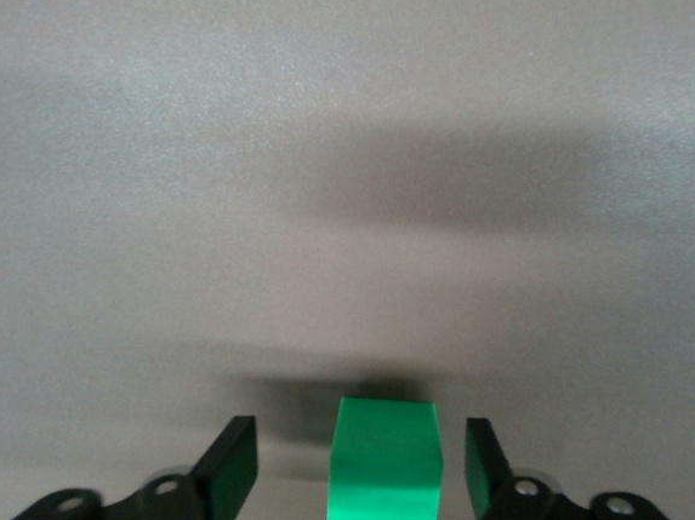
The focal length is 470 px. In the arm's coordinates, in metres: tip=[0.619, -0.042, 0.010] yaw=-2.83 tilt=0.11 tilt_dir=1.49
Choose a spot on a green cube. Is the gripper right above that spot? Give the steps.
Green cube: pixel (385, 485)
Going straight down, the gripper lands at: (360, 456)
Gap right in the picture ≈ 0.010 m
Gap up in the picture ≈ 0.008 m, after correcting for the viewing angle (in raw pixels, the point is below the landing spot)
Picture right, in the arm's axes = (cos(yaw), sin(yaw)) = (cos(-2.83), sin(-2.83)) = (-0.952, -0.307)
Picture up, in the arm's axes = (-sin(yaw), cos(yaw)) = (0.307, -0.952)
Move = gap right · picture right + gap up · picture up = 0.010 · (-0.952, -0.307) + 0.008 · (0.307, -0.952) = (-0.007, -0.011) m
Goal = tip + move = (0.619, -0.042) + (-0.007, -0.011) = (0.612, -0.053) m
Length of the move = √((-0.007)² + (-0.011)²) = 0.013 m
Lined up (within 0.02 m)? 0.013 < 0.02, so yes
